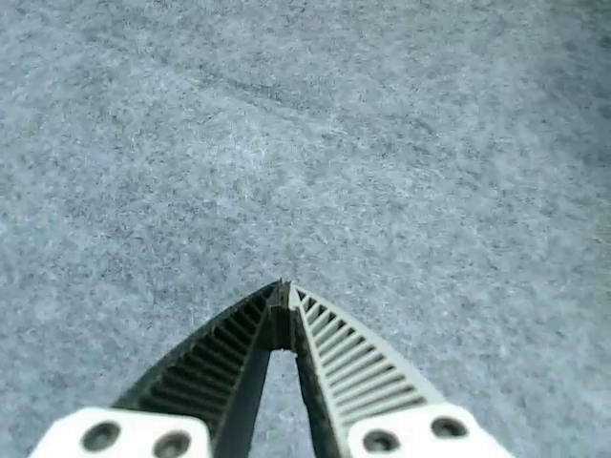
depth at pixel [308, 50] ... 6.7 in
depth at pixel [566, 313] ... 5.9 in
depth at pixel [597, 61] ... 6.8 in
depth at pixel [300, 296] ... 4.8 in
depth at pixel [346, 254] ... 6.0 in
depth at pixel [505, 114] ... 6.6 in
